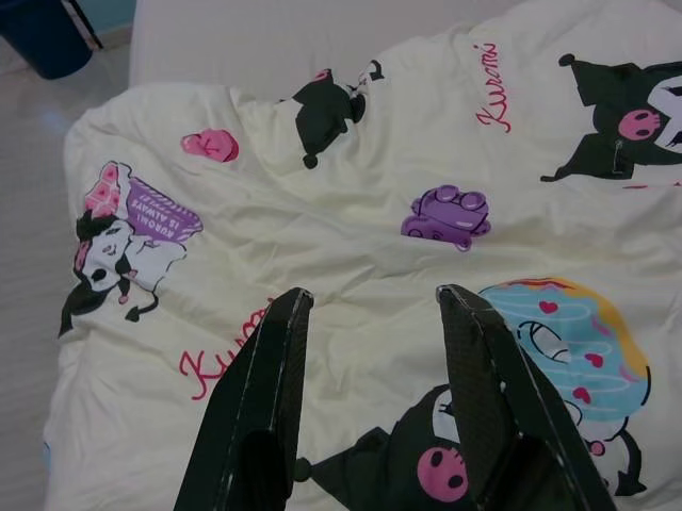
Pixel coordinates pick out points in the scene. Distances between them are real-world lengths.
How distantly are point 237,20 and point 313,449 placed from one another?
772 millimetres

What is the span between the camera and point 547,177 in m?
0.49

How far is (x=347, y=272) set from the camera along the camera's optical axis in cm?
44.4

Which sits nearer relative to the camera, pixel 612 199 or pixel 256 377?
pixel 256 377

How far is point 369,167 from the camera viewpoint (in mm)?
533

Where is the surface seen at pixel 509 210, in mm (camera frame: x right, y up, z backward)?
(172, 48, -456)

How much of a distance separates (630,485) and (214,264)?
414mm

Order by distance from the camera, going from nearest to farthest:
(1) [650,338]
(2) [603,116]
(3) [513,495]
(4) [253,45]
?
(3) [513,495] < (1) [650,338] < (2) [603,116] < (4) [253,45]

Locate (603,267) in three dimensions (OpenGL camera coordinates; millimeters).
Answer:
(247, -10, -417)

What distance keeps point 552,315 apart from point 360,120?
34.5 cm

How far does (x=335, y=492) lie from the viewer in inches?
13.47

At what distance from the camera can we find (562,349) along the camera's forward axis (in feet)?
1.22

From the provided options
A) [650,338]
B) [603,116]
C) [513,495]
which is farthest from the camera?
[603,116]

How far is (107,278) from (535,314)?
0.44 metres

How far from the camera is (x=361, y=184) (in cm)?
51.8

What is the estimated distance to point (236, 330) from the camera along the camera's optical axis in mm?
433

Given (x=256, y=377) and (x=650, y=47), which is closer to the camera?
(x=256, y=377)

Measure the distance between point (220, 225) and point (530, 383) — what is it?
1.511ft

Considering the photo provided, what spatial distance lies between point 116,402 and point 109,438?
1.23 inches

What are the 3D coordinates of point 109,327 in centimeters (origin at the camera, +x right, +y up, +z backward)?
(-24.4, -7.4, -46.1)

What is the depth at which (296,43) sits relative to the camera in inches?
29.55

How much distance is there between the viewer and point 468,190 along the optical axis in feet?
1.60
